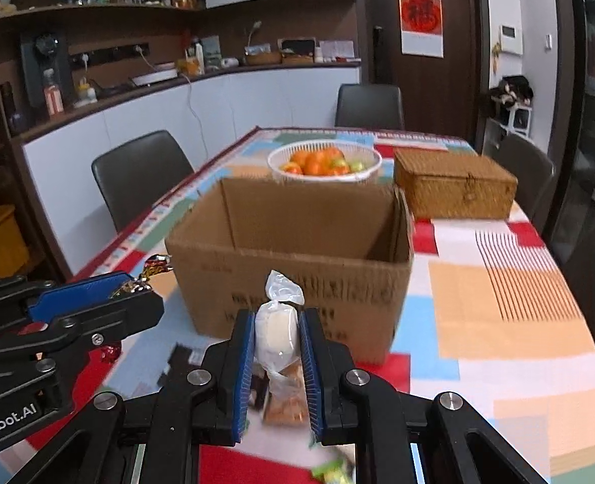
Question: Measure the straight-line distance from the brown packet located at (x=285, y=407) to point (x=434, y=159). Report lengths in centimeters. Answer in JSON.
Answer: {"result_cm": 54.8}

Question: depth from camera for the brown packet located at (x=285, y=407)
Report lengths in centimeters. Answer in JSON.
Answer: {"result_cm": 26.5}

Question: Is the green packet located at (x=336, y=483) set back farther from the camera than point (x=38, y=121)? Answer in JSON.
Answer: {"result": false}

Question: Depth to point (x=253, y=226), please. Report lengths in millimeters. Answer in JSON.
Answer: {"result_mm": 421}

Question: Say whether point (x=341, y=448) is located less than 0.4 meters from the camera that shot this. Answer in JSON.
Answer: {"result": true}

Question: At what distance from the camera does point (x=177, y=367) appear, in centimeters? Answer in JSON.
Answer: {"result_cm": 31.0}

